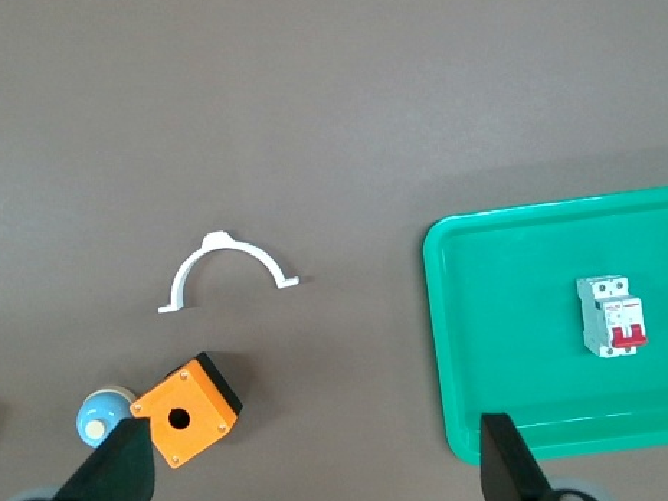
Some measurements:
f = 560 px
* **depth reading for the point at (200,7):** 58.3 cm
* **the point at (62,231) range from camera:** 61.8 cm
* **estimated depth of the point at (77,137):** 60.6 cm
* **distance camera to the point at (336,105):** 58.4 cm
* **depth of the point at (455,202):** 58.7 cm
* **3D distance between the point at (336,105) and the point at (455,202):** 16.3 cm
* **lens-to-point at (153,9) distance:** 58.6 cm
